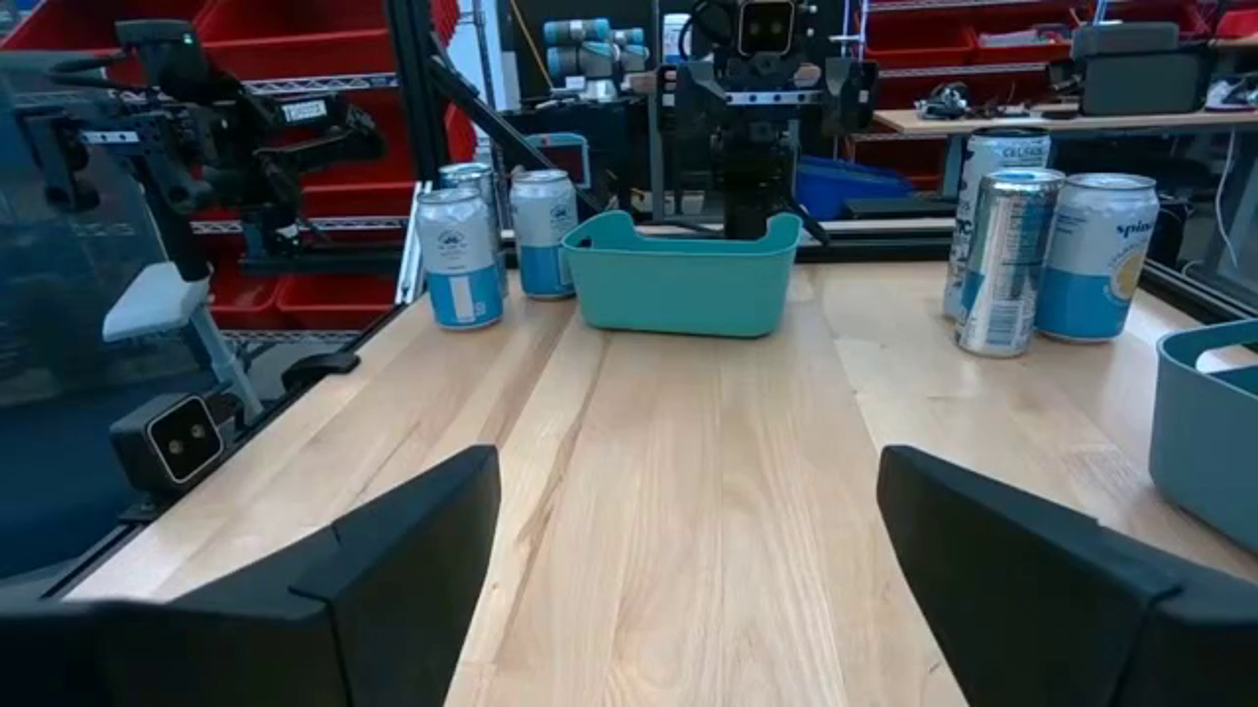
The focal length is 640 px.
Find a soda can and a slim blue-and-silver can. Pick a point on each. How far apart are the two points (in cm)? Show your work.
Soda can: at (1107, 203), depth ≈ 45.2 cm
Slim blue-and-silver can: at (543, 195), depth ≈ 61.3 cm
Gap across the image ≈ 42.8 cm
Depth gap = 61.3 - 45.2 = 16.1 cm
Distance = sqrt(gap across the image^2 + depth gap^2) = sqrt(42.8^2 + 16.1^2) = 45.7 cm
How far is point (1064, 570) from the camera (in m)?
0.067
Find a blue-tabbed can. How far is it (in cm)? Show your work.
Location: (457, 242)
Edges: (448, 189), (471, 326)
Span in pixels = sqrt((471 - 448)^2 + (326 - 189)^2) = 139 px
Actual span ≈ 12.4 cm
Distance = focal length * actual span / span in pixels = 640 * 12.4 / 139 = 57.1 cm
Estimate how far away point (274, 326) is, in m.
1.995
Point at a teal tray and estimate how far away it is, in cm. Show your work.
Location: (679, 285)
Edges: (572, 273), (788, 276)
Span in pixels = sqrt((788 - 572)^2 + (276 - 273)^2) = 216 px
Actual span ≈ 18.2 cm
Distance = focal length * actual span / span in pixels = 640 * 18.2 / 216 = 53.9 cm
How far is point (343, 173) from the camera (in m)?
1.798
